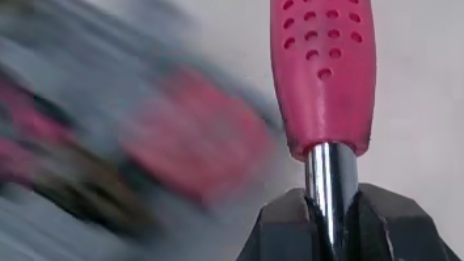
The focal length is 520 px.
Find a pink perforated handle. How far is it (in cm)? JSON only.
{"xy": [321, 17], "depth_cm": 10.9}
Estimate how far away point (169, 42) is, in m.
0.275
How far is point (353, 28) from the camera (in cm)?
10.9
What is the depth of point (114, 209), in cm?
20.6
